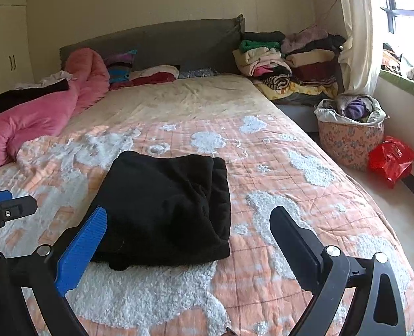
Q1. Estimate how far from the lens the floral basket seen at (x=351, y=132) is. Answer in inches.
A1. 41.6 inches

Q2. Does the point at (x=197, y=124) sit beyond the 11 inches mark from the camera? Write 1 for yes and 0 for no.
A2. 1

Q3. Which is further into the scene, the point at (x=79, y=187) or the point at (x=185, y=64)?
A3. The point at (x=185, y=64)

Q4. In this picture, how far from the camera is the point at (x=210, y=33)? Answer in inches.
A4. 66.6 inches

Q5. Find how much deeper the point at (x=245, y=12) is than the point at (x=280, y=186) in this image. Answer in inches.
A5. 54.0 inches

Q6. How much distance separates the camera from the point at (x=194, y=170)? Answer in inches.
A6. 13.2 inches

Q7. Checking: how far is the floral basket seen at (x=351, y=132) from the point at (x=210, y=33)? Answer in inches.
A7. 61.8 inches

